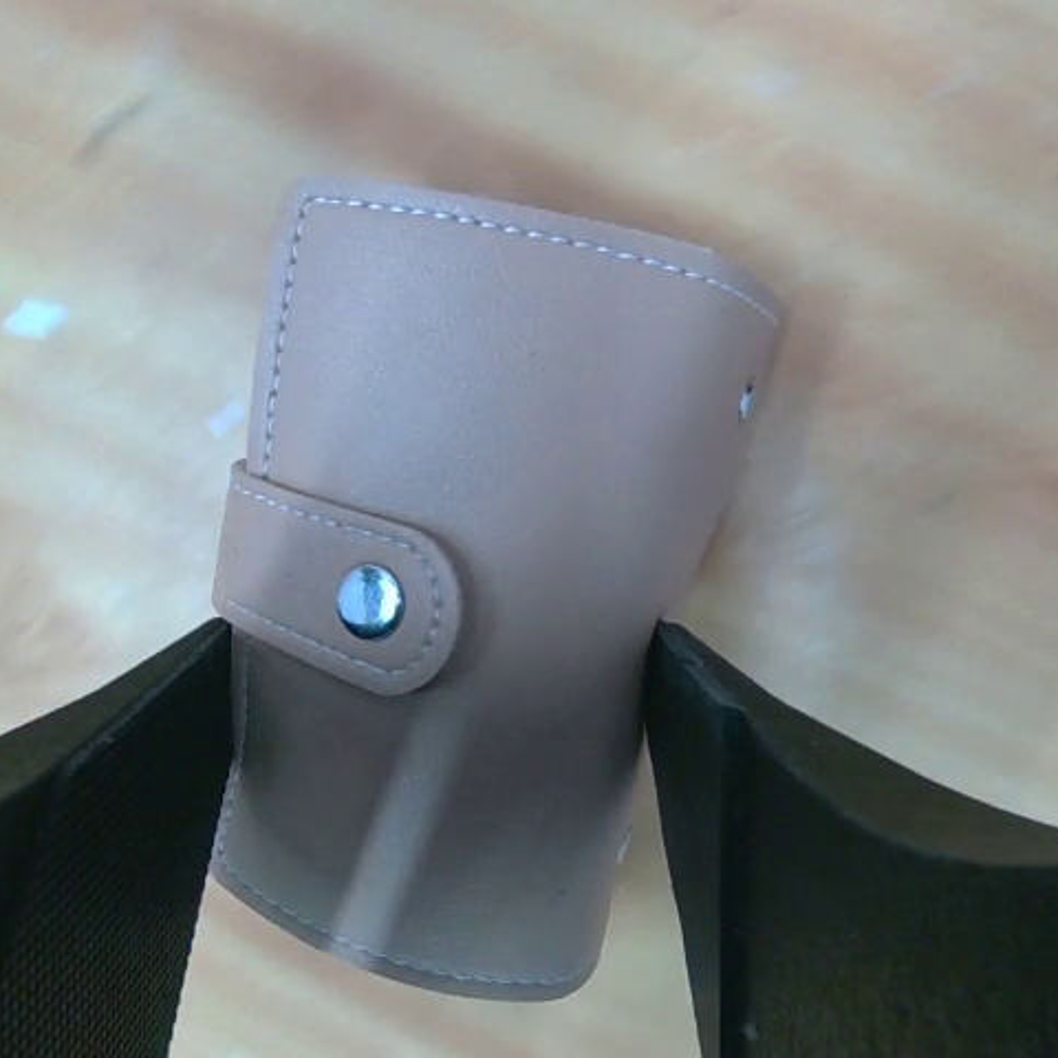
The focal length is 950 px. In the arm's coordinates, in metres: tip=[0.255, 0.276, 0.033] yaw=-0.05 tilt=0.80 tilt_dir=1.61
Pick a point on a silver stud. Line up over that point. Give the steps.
Silver stud: at (371, 605)
Where the gripper would land: (445, 647)
Offset right in the picture ≈ -0.007 m
Offset up in the picture ≈ 0.011 m
Picture right, in the arm's axes = (cos(yaw), sin(yaw)) = (cos(-0.05), sin(-0.05)) = (0.999, -0.050)
Picture up, in the arm's axes = (-sin(yaw), cos(yaw)) = (0.050, 0.999)
Move = offset right × picture right + offset up × picture up = -0.007 × (0.999, -0.050) + 0.011 × (0.050, 0.999) = (-0.006, 0.011) m
Goal = tip + move = (0.255, 0.276) + (-0.006, 0.011) = (0.249, 0.287) m
Distance to move = √((-0.006)² + 0.011²) = 0.013 m
Lined up before moving (within 0.02 m)? 0.013 < 0.02, so yes
